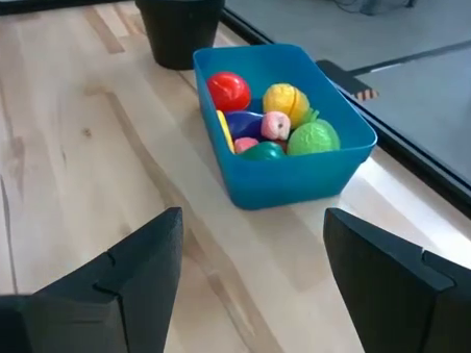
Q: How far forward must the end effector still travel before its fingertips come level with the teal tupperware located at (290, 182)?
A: about 16 cm
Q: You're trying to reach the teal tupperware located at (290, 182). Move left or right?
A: right
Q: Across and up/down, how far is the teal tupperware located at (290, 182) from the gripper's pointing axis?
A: 4 cm to the right, then 6 cm down
